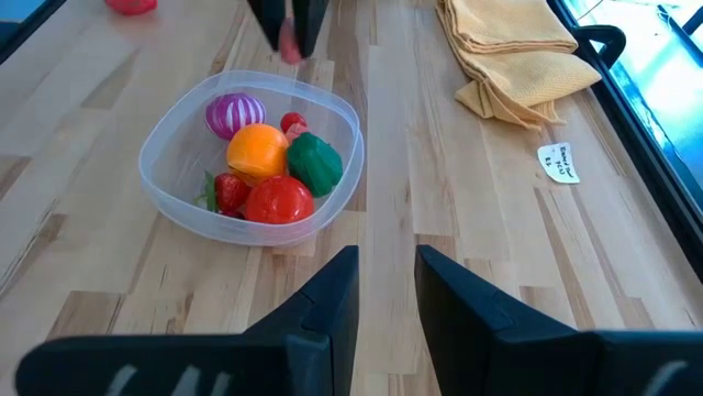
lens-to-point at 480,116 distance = 0.430 metres.
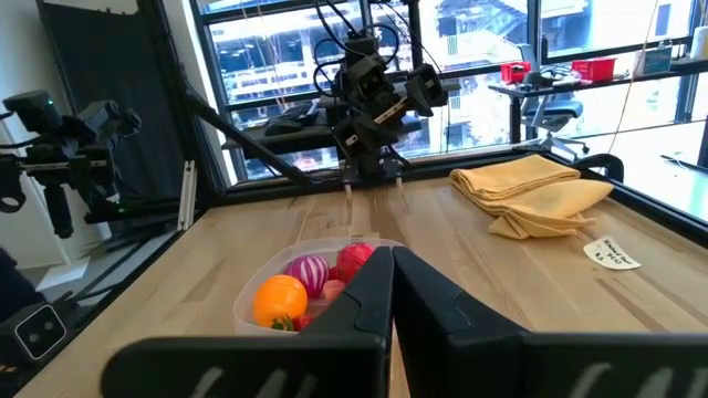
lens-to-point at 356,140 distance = 0.623 metres.
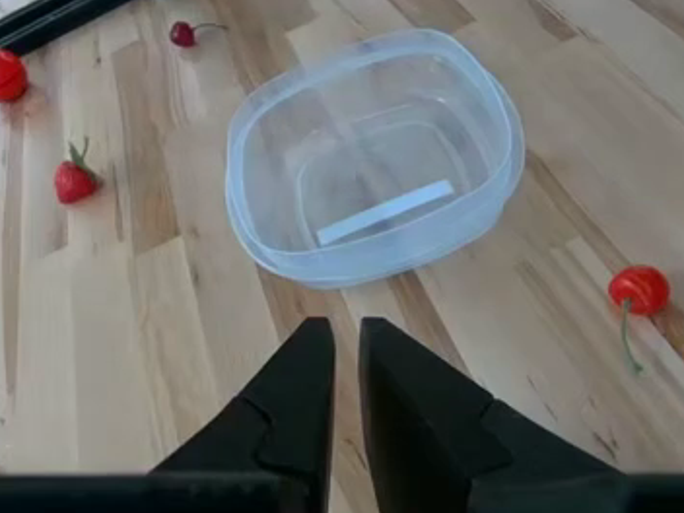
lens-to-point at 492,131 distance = 0.391 metres.
